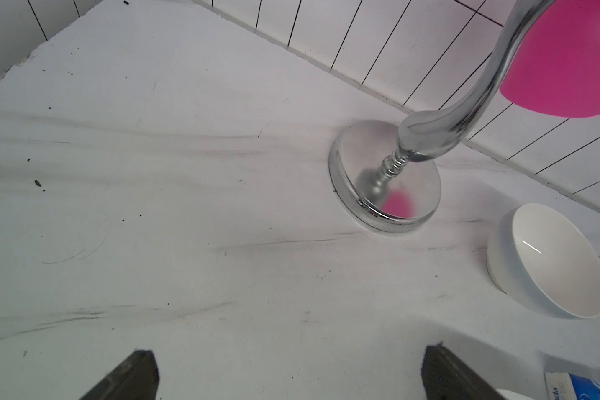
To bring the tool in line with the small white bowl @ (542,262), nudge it right.
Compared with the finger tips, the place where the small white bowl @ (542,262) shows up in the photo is higher.
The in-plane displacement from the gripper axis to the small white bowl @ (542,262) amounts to 13.0 in right and 5.4 in down.
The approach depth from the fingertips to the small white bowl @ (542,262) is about 8.5 in.
